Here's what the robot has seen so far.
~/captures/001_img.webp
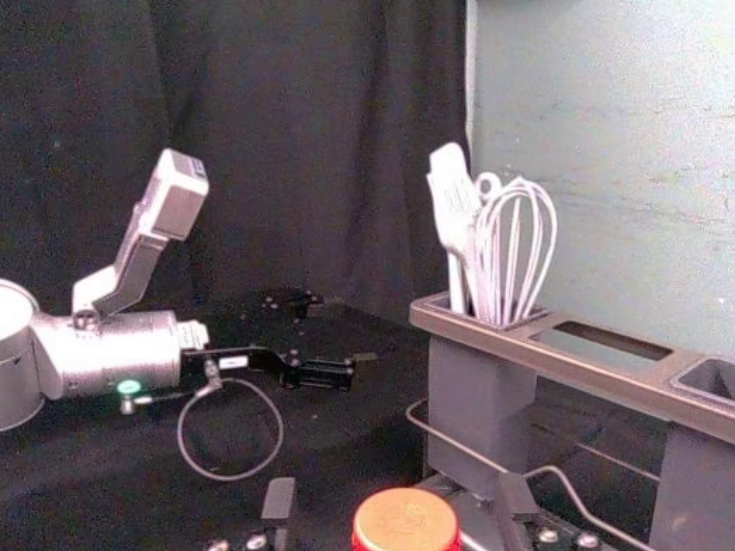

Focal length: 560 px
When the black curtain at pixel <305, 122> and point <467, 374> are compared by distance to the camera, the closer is point <467, 374>.
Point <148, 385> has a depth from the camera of 0.393 metres.
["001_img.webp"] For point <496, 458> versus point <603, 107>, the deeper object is point <603, 107>.
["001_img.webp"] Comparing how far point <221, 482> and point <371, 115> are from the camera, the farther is point <371, 115>.
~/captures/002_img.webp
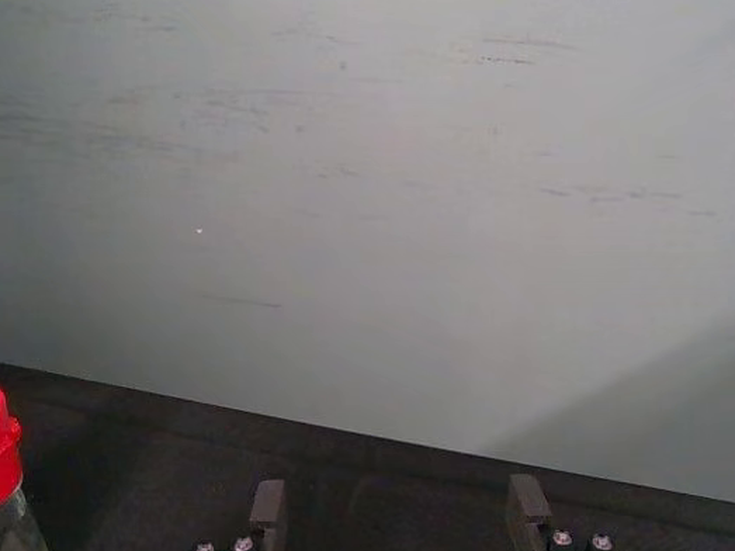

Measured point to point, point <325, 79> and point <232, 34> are 0.115 metres apart.
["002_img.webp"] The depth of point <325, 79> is 0.610 metres.
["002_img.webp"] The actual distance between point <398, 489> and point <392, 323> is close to 0.356 metres.
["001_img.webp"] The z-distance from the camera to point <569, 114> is 0.836 metres.
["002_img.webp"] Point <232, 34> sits 0.613 metres from the camera.
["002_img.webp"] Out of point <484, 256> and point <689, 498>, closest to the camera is point <689, 498>.
